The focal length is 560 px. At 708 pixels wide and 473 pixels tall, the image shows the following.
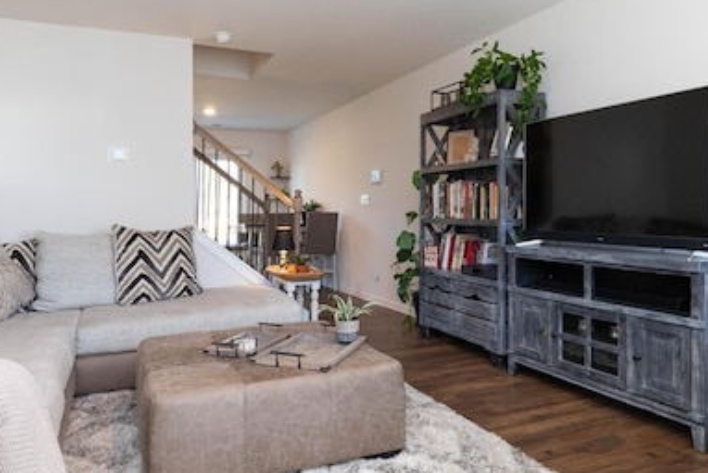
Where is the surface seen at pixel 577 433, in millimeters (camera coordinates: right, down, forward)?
(990, 871, 2489)

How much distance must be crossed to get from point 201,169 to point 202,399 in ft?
12.8

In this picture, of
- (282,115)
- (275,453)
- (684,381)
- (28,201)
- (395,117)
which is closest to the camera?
(275,453)

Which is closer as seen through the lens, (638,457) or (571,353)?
(638,457)

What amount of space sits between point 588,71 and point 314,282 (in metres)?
2.35

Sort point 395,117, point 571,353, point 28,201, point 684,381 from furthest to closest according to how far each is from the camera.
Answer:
point 395,117, point 28,201, point 571,353, point 684,381

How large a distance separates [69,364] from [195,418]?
0.93 metres

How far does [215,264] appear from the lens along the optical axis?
4.10 m

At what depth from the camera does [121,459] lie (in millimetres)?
2193

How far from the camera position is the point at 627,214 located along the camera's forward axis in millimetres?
2852

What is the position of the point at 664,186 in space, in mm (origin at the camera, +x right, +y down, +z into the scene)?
(1474, -237, 2668)

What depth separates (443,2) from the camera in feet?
11.3

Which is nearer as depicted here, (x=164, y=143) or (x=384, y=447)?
(x=384, y=447)

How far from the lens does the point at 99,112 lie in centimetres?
398

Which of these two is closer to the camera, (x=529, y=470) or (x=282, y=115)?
(x=529, y=470)

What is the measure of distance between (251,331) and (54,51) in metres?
2.60

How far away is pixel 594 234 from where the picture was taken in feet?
9.95

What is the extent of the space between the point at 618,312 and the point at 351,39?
8.82ft

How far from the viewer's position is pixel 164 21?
12.5 feet

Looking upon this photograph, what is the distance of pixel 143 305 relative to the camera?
3.29 m

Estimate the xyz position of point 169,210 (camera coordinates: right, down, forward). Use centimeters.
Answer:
(-137, -19, 420)

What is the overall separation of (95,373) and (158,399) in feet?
4.03

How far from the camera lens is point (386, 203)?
571cm
